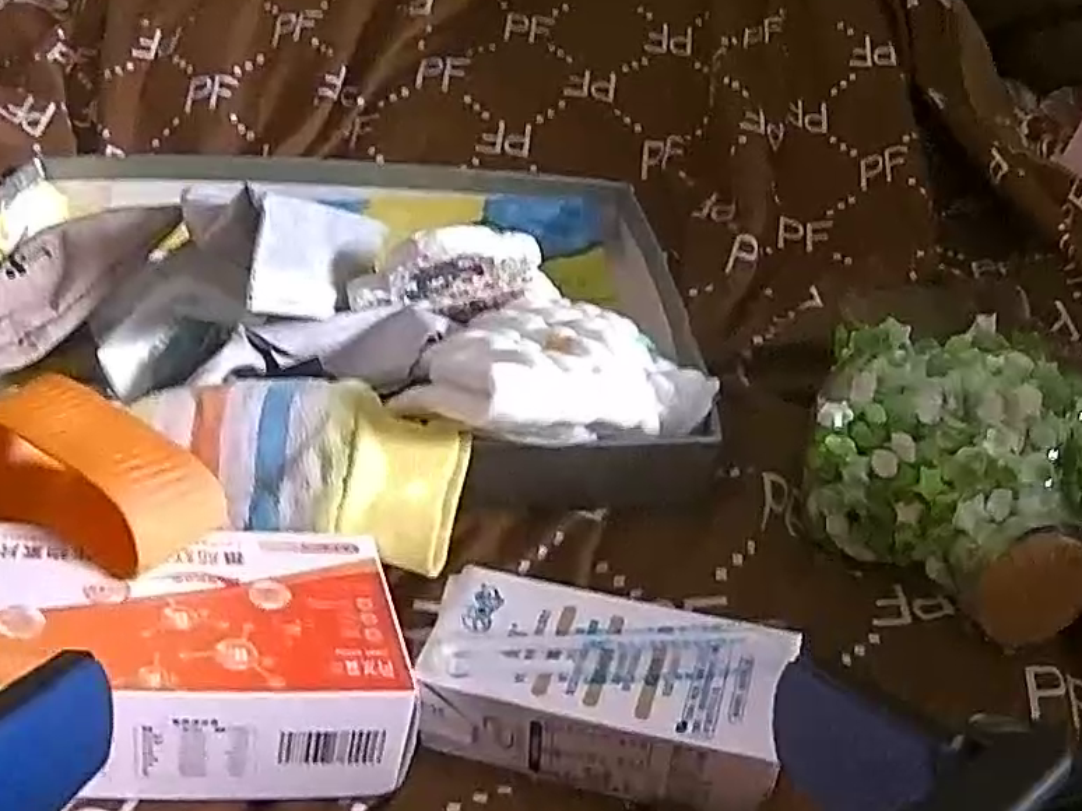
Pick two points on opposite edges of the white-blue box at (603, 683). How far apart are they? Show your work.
Physical span ≈ 6.1 cm
Edge pixels: (582, 791), (621, 599)
Span in the image = √((621 − 582)² + (791 − 599)²) = 196 px
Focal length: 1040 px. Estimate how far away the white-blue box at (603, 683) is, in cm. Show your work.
Distance from the camera = focal length × physical span / span in the image = 1040 × 6.1 / 196 = 32.4 cm
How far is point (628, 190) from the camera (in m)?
0.577
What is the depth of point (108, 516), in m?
0.294
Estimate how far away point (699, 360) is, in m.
0.428
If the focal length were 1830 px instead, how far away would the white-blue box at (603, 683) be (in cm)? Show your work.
Distance from the camera = focal length × physical span / span in the image = 1830 × 6.1 / 196 = 57.0 cm
